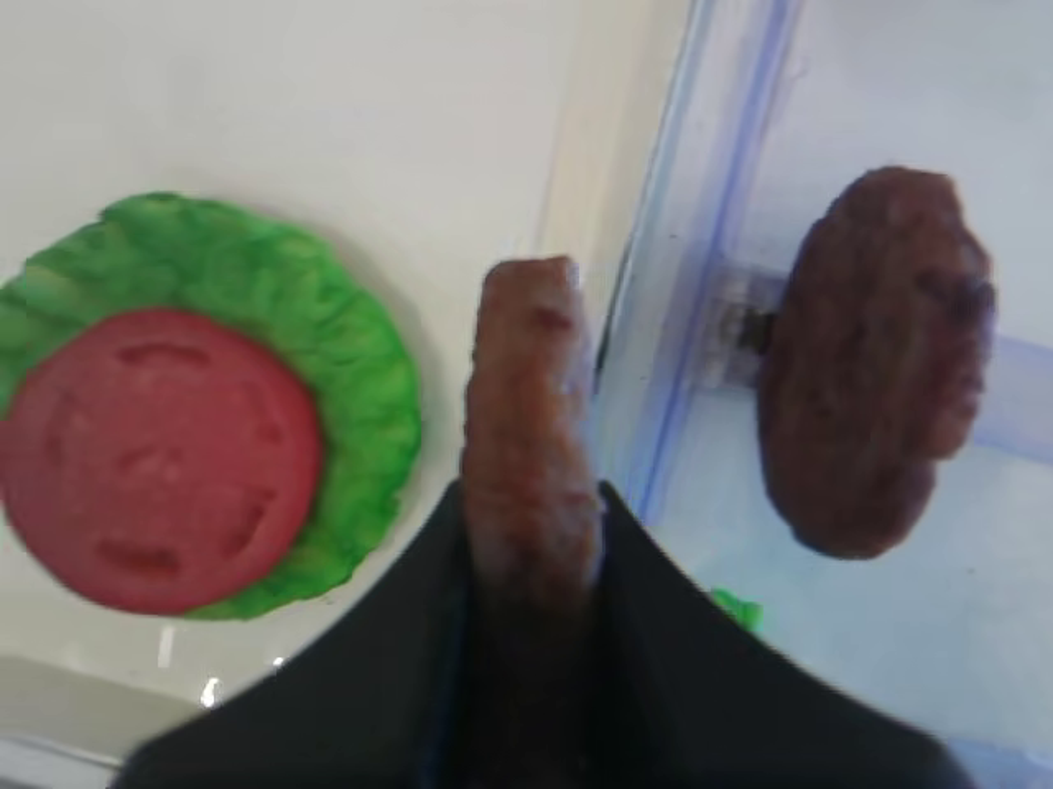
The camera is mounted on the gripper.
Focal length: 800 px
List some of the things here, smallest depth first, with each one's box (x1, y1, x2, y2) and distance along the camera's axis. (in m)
red toy tomato slice: [0, 309, 321, 615]; 0.212 m
green toy lettuce: [0, 194, 421, 620]; 0.216 m
clear plastic container: [597, 0, 1053, 754]; 0.228 m

